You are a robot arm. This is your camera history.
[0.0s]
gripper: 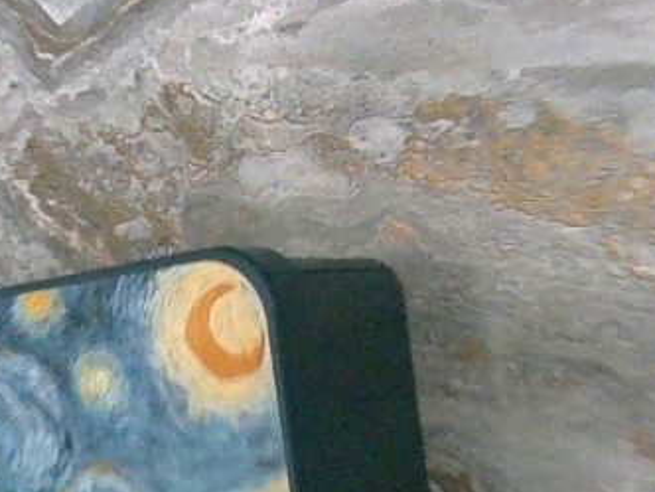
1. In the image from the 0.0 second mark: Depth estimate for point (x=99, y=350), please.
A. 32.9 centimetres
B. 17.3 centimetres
B.
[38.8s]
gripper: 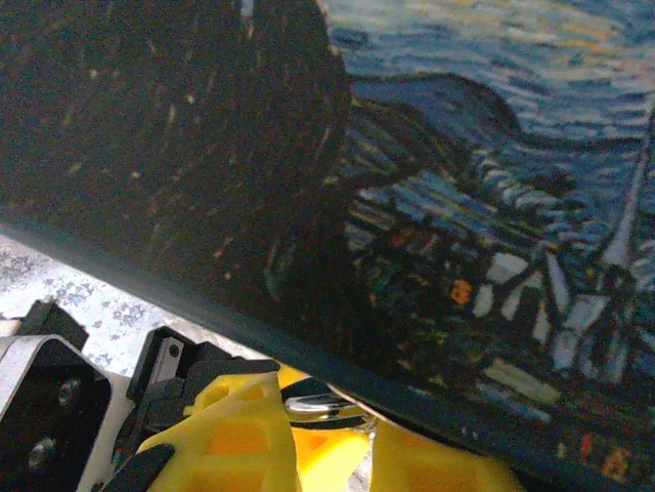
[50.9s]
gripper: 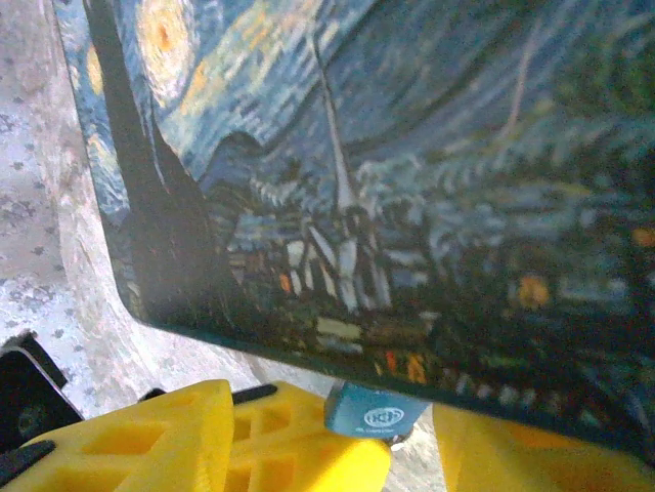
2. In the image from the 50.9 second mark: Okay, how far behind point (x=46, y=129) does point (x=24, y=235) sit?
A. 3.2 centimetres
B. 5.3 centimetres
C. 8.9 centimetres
C.
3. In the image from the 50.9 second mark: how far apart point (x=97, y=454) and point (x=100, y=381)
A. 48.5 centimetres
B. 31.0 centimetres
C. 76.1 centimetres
A.
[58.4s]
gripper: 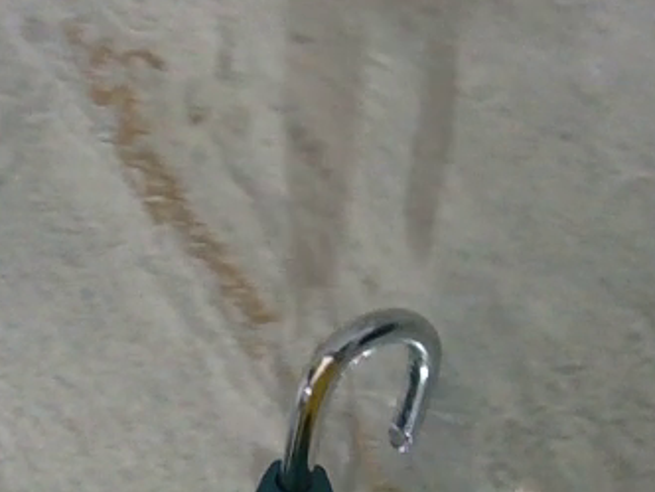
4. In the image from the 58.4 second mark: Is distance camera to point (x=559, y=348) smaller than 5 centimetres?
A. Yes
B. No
B.
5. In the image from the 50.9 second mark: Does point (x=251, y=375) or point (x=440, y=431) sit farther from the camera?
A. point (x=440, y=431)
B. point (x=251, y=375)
B.
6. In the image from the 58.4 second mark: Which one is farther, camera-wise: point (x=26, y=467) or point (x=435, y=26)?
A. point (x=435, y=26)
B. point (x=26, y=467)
B.
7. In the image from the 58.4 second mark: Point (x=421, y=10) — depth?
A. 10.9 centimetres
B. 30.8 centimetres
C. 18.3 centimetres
A.
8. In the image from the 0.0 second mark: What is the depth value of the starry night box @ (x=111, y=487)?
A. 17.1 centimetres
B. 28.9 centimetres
A.
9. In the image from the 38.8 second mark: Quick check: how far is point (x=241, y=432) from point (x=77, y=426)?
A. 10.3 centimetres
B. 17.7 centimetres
A.
